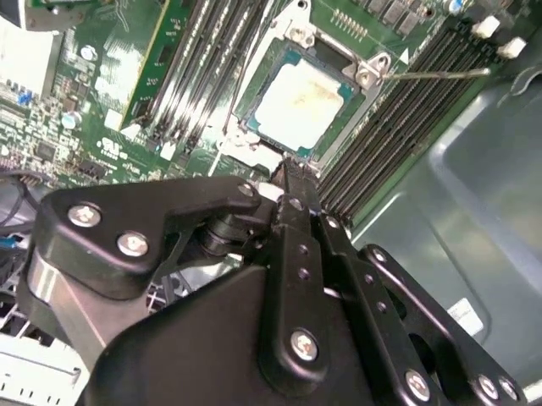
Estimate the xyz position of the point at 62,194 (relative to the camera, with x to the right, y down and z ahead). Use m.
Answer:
(-0.044, -0.002, 0.070)

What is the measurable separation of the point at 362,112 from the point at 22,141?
225 mm

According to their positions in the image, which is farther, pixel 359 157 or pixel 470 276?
pixel 359 157

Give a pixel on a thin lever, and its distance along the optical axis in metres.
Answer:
(435, 74), 0.192 metres

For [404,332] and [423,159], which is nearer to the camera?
[404,332]

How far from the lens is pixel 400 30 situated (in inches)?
7.14

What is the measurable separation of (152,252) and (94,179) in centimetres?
19.7

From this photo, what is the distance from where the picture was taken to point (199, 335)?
0.201 feet

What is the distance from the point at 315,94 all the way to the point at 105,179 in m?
0.157

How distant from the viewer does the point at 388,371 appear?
66 millimetres

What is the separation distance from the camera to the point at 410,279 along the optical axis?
11.2 centimetres

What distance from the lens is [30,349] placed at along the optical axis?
0.721 ft

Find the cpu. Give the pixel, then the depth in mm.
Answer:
[301,102], 199 mm

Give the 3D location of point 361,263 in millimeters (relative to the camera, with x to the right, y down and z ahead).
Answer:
(28, 19, 101)

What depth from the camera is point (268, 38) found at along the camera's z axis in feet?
0.613

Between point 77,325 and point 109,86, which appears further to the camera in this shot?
point 109,86

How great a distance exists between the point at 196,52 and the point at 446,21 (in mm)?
139

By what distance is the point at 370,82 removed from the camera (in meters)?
0.197

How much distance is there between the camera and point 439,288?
0.557ft
